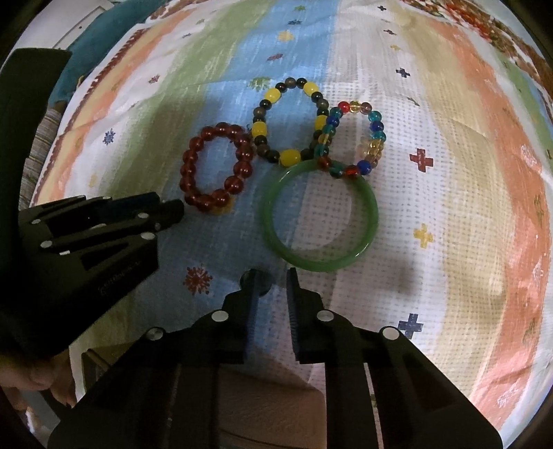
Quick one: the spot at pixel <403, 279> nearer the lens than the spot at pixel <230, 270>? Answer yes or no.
Yes.
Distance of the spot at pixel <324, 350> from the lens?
Around 0.063 meters.
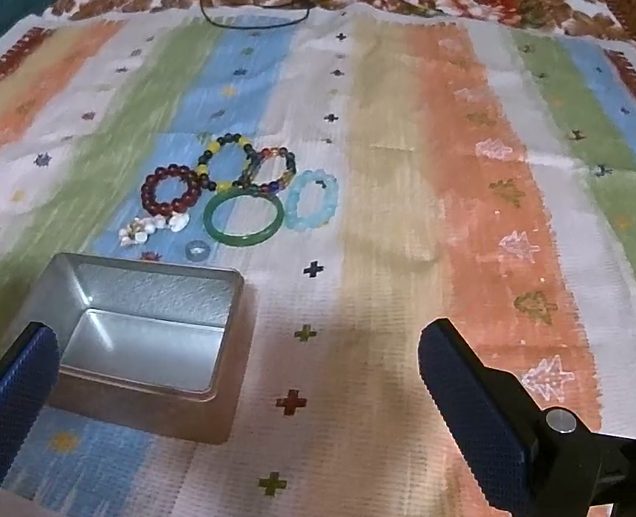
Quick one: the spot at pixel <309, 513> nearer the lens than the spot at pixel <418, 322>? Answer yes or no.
Yes.
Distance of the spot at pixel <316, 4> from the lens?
Around 0.763 meters.
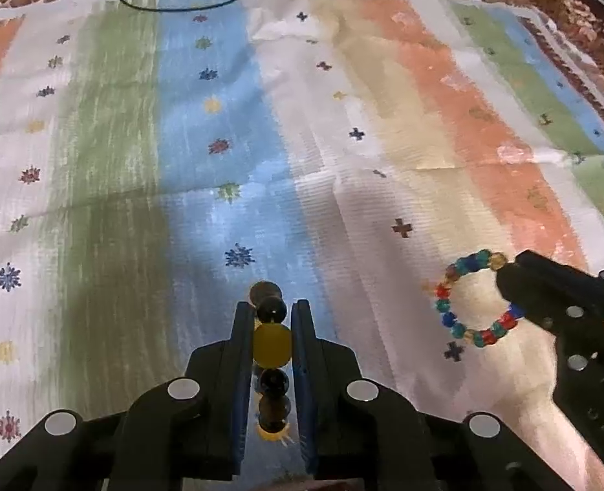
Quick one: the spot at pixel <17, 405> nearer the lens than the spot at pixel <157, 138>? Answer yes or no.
Yes.
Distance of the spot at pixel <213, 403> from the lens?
Around 0.077 meters.
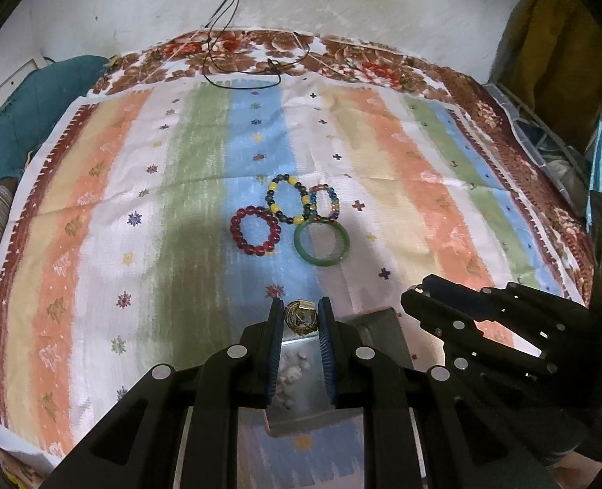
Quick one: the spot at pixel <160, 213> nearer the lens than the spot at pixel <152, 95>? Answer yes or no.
Yes.
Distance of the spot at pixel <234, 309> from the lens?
Around 0.263 meters.
